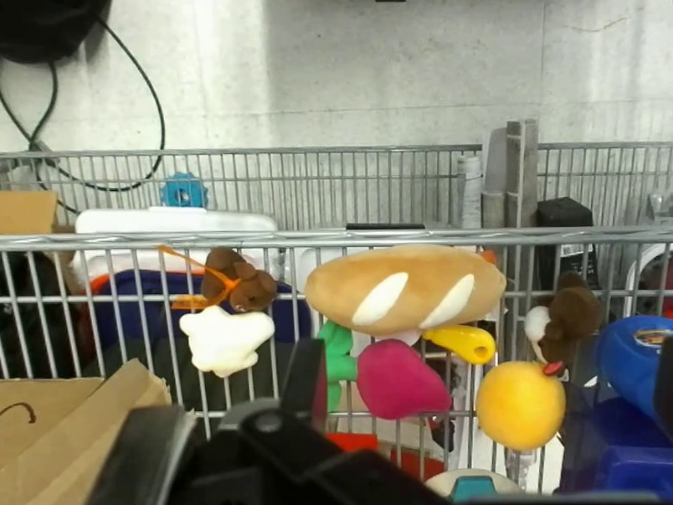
<question>Which would be longer on a tape measure, the plush bread loaf at (398, 289) or the brown plush toy at (562, 320)?
(A) the plush bread loaf
(B) the brown plush toy</question>
<answer>A</answer>
